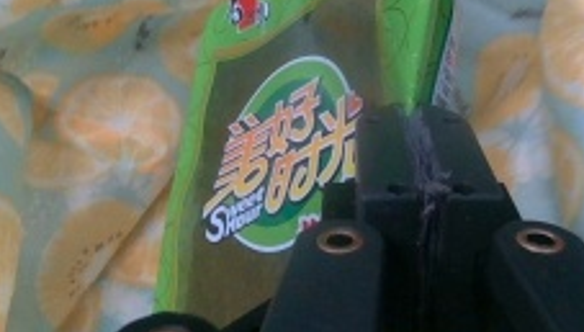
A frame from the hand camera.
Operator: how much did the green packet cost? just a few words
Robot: can't tell from the photo
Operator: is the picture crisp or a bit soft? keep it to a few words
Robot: a bit soft and grainy
Operator: From the spot at pixel (27, 317), how far is the spot at pixel (104, 114)? (in mm)
Robot: 80 millimetres
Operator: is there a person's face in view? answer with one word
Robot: no
Operator: Give me the depth of the spot at pixel (27, 317). (in mm)
Robot: 198 millimetres
